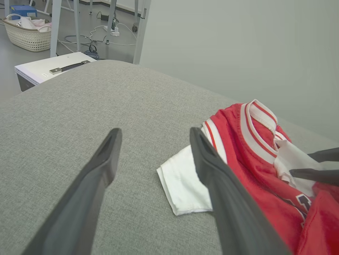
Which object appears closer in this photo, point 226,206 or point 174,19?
point 226,206

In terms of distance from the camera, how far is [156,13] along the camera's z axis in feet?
1.93

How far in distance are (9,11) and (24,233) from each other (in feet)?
5.56

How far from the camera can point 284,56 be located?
0.56m

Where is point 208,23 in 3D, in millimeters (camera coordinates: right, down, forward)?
(125, -339, 563)

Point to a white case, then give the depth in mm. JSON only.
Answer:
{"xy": [53, 67], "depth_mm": 659}

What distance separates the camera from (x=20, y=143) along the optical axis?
0.19 metres

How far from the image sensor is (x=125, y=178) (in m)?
0.20

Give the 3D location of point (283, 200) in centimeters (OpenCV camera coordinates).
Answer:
(13.5, 8.7, 22.2)

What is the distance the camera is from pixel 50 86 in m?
0.30

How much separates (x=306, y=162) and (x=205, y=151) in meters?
0.25

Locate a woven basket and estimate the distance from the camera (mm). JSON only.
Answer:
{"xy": [27, 33], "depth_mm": 936}

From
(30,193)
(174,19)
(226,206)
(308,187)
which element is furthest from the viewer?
(174,19)

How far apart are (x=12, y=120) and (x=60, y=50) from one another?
1210 mm

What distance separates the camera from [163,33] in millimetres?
621

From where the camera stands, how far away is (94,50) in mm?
1297

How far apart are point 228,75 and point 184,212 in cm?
56.5

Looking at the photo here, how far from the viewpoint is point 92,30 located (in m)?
1.65

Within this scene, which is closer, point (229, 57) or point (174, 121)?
point (174, 121)
